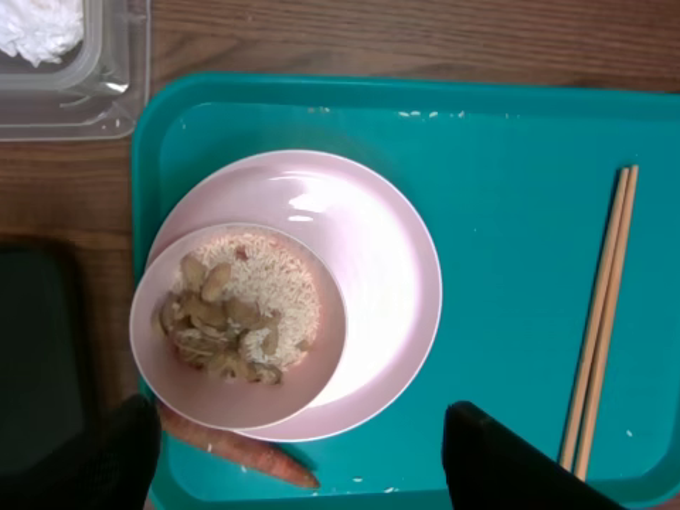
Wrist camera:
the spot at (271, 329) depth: 28 cm
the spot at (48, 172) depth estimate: 27 cm
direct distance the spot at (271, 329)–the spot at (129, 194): 12 cm
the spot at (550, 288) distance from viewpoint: 34 cm
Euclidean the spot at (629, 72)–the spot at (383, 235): 20 cm
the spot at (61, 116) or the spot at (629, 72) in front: the spot at (61, 116)
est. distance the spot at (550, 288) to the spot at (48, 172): 34 cm
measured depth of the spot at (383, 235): 30 cm
